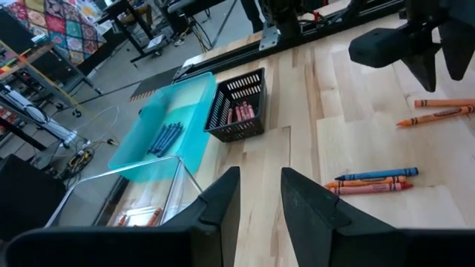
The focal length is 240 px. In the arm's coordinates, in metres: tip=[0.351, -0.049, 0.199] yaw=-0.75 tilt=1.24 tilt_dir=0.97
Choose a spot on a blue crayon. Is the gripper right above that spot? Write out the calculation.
Blue crayon: pixel (410, 171)
Spot straight below the gripper: below the picture
Error right in the picture ≈ 0.122 m
Error up in the picture ≈ 0.112 m
Picture right, in the arm's axes = (cos(yaw), sin(yaw)) = (cos(-0.75), sin(-0.75)) = (0.732, -0.682)
Picture up, in the arm's axes = (-sin(yaw), cos(yaw)) = (0.682, 0.732)
Move = error right · picture right + error up · picture up = 0.122 · (0.732, -0.682) + 0.112 · (0.682, 0.732) = (0.166, -0.001) m
Goal = tip + move = (0.351, -0.049) + (0.166, -0.001) = (0.517, -0.050) m
Distance to move = √(0.166² + (-0.001)²) = 0.166 m
Lined up (within 0.02 m)? 0.166 ≥ 0.02, so no
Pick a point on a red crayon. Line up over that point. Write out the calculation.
Red crayon: pixel (384, 188)
Spot straight below the gripper: below the picture
Error right in the picture ≈ 0.089 m
Error up in the picture ≈ 0.101 m
Picture right, in the arm's axes = (cos(yaw), sin(yaw)) = (cos(-0.75), sin(-0.75)) = (0.732, -0.682)
Picture up, in the arm's axes = (-sin(yaw), cos(yaw)) = (0.682, 0.732)
Move = error right · picture right + error up · picture up = 0.089 · (0.732, -0.682) + 0.101 · (0.682, 0.732) = (0.134, 0.013) m
Goal = tip + move = (0.351, -0.049) + (0.134, 0.013) = (0.485, -0.036) m
Distance to move = √(0.134² + 0.013²) = 0.135 m
Already lined up (within 0.02 m)? 0.135 ≥ 0.02, so no
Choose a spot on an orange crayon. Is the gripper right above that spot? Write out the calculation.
Orange crayon: pixel (462, 110)
Spot straight below the gripper: below the picture
Error right in the picture ≈ 0.213 m
Error up in the picture ≈ 0.178 m
Picture right, in the arm's axes = (cos(yaw), sin(yaw)) = (cos(-0.75), sin(-0.75)) = (0.732, -0.682)
Picture up, in the arm's axes = (-sin(yaw), cos(yaw)) = (0.682, 0.732)
Move = error right · picture right + error up · picture up = 0.213 · (0.732, -0.682) + 0.178 · (0.682, 0.732) = (0.277, -0.015) m
Goal = tip + move = (0.351, -0.049) + (0.277, -0.015) = (0.628, -0.064) m
Distance to move = √(0.277² + (-0.015)²) = 0.277 m
Lined up (within 0.02 m)? 0.277 ≥ 0.02, so no
